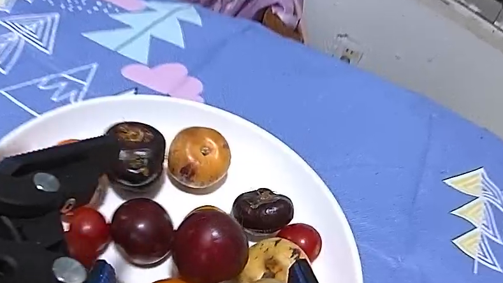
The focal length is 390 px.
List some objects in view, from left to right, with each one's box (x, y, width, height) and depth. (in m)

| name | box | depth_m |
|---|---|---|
| brown chestnut | [168, 127, 63, 62] | 0.264 |
| brown chestnut | [231, 188, 63, 52] | 0.248 |
| red cherry tomato | [278, 223, 44, 39] | 0.241 |

